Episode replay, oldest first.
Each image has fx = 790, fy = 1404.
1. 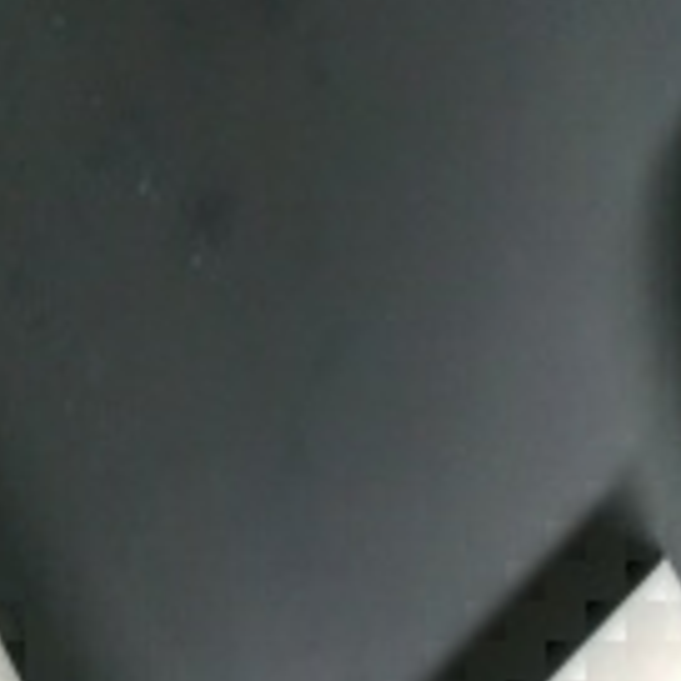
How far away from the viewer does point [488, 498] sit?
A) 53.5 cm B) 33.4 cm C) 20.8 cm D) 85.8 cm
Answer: C
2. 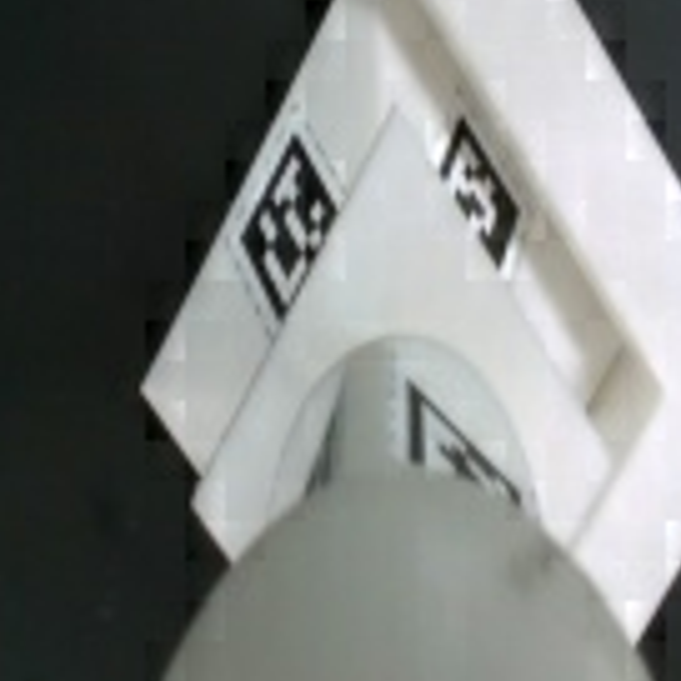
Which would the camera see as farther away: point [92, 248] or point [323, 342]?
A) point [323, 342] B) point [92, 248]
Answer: B
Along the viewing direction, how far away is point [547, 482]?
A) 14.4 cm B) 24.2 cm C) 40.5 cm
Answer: A
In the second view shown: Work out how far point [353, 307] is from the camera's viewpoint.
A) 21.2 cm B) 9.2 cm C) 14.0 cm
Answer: C
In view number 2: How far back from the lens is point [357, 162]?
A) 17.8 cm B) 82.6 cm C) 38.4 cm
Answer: A
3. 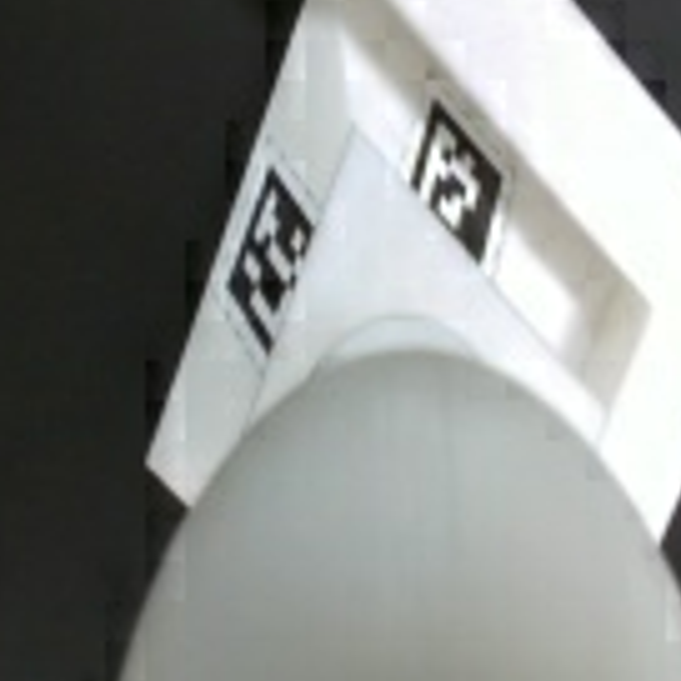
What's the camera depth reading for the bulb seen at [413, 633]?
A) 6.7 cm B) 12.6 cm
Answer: A
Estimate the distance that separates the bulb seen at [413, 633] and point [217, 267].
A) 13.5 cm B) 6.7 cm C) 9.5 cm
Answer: A
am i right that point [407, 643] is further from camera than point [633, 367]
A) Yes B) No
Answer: B
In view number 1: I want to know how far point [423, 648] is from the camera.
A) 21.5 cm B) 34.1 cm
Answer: A
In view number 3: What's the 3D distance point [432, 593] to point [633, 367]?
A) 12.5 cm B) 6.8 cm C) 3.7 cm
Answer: A
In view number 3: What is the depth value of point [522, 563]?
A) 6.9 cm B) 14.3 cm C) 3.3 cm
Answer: A
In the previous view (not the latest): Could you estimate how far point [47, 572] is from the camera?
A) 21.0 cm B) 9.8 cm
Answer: A
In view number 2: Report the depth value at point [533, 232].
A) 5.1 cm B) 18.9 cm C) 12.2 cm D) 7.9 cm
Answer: B
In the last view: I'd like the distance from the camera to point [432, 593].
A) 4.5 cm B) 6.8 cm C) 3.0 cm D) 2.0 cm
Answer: B
